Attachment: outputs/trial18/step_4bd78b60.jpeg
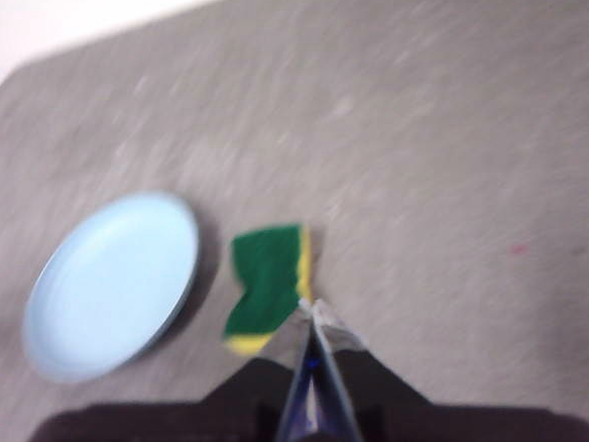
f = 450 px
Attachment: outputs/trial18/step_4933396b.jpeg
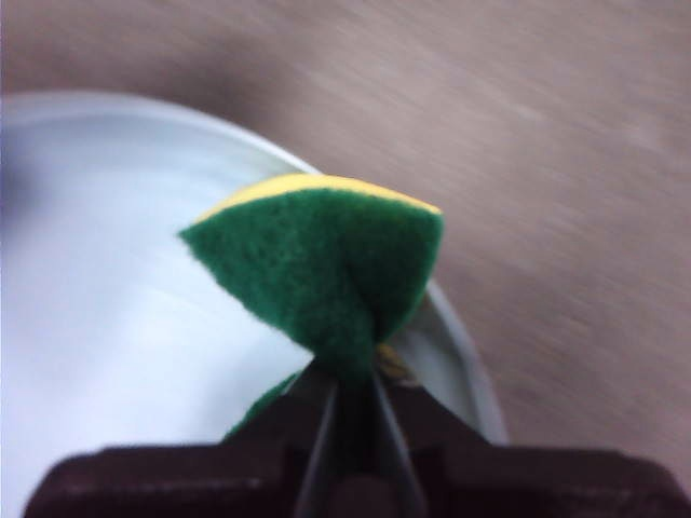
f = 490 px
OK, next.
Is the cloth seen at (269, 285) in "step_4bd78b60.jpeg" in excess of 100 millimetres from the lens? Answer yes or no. Yes.
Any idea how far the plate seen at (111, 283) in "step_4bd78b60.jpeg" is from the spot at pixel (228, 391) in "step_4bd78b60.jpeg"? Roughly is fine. 429 millimetres.
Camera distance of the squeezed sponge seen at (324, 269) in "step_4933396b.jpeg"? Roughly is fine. 109 millimetres.
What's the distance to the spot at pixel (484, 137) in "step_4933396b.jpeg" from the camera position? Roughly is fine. 297 millimetres.
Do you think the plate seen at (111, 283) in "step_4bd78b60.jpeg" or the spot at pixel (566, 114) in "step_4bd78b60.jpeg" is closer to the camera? The spot at pixel (566, 114) in "step_4bd78b60.jpeg".
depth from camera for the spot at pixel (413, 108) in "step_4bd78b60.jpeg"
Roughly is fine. 443 millimetres.
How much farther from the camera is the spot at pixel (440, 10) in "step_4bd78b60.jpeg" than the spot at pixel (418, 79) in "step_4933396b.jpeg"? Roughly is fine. 203 millimetres.
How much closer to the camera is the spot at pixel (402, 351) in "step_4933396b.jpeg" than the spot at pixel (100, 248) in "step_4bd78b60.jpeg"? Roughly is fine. 258 millimetres.
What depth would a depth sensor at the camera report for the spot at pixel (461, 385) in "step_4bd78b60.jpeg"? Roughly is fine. 293 millimetres.
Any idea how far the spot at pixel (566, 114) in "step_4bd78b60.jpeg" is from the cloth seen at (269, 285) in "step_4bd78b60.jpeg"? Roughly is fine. 279 millimetres.
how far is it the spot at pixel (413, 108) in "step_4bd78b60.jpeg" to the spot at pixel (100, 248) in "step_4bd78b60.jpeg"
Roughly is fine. 362 millimetres.
